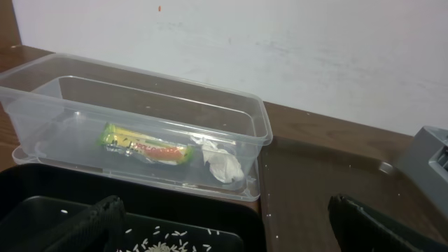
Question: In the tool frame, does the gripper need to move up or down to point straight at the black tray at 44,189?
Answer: down

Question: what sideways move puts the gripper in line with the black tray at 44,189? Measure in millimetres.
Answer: 200 to the left

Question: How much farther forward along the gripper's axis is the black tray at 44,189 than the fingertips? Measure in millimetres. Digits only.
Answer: 122

